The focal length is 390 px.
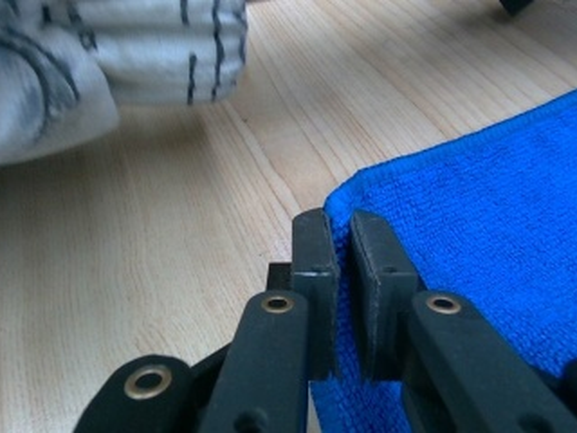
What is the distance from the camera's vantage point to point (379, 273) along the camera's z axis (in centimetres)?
7.4

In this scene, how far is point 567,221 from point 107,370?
0.146 metres

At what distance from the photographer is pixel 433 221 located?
0.120m

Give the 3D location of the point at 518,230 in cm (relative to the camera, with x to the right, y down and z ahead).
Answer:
(6.8, 0.4, 11.2)

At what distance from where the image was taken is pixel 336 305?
78 millimetres

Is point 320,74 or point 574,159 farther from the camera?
point 320,74

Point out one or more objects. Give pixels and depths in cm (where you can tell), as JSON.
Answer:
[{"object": "patterned sleeve", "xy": [56, 62]}, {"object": "cloth", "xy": [534, 208], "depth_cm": 11.8}]

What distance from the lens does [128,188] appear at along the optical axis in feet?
0.523

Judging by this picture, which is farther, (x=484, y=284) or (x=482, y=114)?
(x=482, y=114)

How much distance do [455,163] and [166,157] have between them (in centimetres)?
11.4

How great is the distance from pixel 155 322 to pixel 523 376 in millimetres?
109

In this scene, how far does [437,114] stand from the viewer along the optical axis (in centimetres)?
16.4

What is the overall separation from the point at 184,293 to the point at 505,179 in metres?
0.115

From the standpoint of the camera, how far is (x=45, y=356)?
0.415ft

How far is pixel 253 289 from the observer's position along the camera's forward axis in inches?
5.17

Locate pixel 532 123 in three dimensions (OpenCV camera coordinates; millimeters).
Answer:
(95, -36, 148)

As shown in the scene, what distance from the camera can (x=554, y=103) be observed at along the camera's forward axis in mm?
157
